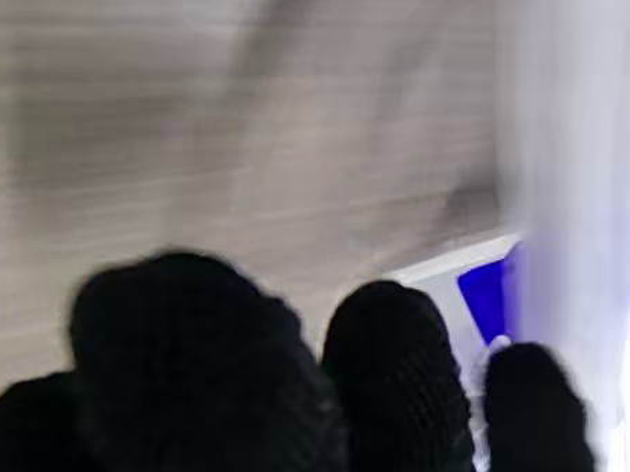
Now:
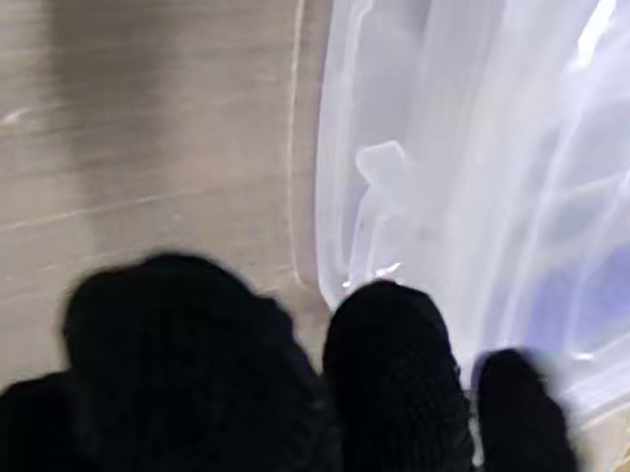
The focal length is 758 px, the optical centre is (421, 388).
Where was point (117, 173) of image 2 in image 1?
hidden
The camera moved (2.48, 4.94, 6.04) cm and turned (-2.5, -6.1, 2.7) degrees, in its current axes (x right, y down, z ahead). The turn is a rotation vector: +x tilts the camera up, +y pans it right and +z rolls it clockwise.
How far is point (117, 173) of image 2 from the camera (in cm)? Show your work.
Same point in image 1: hidden, so can't triangulate
Estimated depth ≈ 16.8 cm
